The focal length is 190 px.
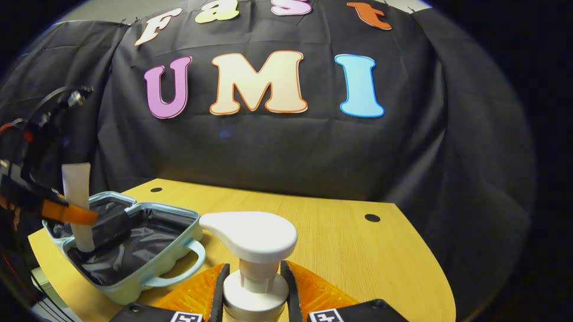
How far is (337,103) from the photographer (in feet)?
2.146

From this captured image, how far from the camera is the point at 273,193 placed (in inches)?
29.45

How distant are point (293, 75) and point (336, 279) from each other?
732mm

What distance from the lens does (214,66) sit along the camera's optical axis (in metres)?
0.640

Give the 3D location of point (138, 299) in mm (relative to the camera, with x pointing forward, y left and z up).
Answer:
(150, 245, -267)

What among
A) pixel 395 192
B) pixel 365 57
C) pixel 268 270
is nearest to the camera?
pixel 268 270

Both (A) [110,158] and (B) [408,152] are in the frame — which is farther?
(A) [110,158]

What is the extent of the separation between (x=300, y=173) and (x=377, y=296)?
0.555 meters

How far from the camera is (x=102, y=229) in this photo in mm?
244

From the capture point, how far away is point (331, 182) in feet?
2.361

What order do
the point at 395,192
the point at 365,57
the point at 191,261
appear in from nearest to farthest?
the point at 191,261
the point at 365,57
the point at 395,192

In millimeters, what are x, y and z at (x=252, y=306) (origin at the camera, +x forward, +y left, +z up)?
(77, 16, -97)

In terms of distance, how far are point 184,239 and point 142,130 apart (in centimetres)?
74.4

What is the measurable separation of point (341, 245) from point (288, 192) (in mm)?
364

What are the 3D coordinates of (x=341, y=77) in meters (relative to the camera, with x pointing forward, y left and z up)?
(0.638, -0.222, 0.370)

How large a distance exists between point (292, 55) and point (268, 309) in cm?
80.8

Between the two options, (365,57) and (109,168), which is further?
(109,168)

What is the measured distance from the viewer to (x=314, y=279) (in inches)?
3.98

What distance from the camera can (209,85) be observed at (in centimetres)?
65.7

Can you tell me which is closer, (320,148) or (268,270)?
(268,270)

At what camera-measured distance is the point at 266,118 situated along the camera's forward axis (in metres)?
0.682

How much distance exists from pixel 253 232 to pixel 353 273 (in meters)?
0.370

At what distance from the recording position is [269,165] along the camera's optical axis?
0.726 m
